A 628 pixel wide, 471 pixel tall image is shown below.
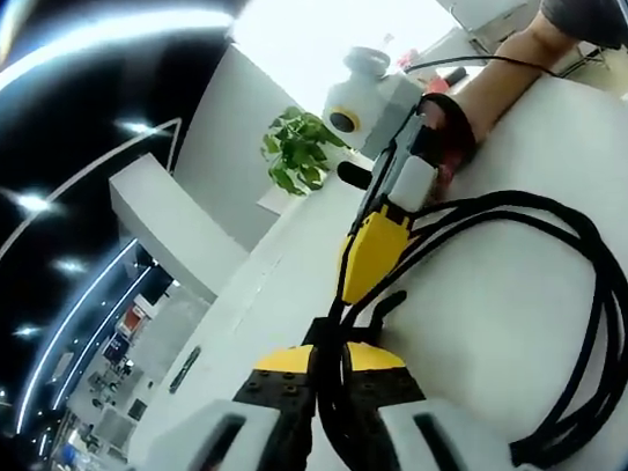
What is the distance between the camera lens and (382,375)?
0.07 m

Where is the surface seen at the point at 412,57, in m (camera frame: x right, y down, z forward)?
(0.221, -0.413, 0.420)

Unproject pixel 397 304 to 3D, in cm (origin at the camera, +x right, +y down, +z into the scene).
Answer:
(5.5, 4.7, 15.2)

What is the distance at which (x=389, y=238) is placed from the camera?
0.14 meters

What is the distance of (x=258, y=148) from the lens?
2.81 meters

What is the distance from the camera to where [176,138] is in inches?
122.73

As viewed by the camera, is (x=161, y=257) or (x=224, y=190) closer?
(x=161, y=257)

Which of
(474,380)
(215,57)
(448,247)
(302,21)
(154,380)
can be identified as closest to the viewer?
(474,380)

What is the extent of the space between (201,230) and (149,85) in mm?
1862

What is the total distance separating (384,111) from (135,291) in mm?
6276

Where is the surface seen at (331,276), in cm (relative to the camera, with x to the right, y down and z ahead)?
(1.9, 4.5, 27.0)

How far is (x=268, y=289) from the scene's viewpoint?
430mm

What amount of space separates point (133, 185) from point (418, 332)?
3251mm

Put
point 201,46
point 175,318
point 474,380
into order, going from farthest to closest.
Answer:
point 201,46
point 175,318
point 474,380

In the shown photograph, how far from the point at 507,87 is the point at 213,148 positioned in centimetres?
349.2

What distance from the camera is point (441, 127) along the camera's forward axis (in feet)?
0.54

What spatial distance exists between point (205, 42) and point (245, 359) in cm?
307.0

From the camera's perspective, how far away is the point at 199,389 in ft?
1.04

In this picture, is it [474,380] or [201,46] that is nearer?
[474,380]

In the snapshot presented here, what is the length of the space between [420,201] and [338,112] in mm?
98

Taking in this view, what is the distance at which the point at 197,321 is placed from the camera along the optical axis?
3.103ft

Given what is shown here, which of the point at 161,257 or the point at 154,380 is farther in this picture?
the point at 161,257

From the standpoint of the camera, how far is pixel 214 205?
3.76 metres
